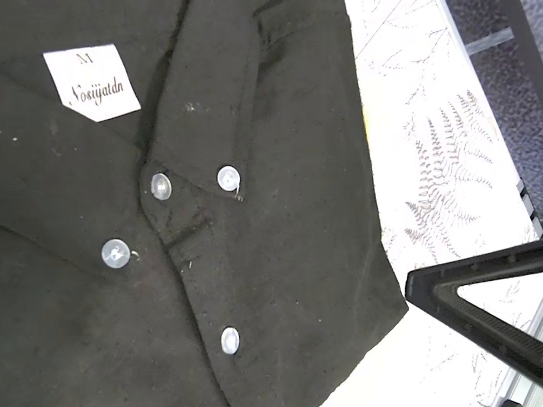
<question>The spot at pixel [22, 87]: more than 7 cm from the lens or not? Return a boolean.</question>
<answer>true</answer>
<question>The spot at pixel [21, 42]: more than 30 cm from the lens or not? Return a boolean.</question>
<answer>false</answer>
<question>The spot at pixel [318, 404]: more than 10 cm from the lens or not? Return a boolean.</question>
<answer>true</answer>
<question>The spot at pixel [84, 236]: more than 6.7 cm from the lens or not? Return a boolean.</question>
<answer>true</answer>
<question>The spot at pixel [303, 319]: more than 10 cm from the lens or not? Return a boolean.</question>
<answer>true</answer>
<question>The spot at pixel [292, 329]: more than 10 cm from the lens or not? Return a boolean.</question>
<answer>true</answer>
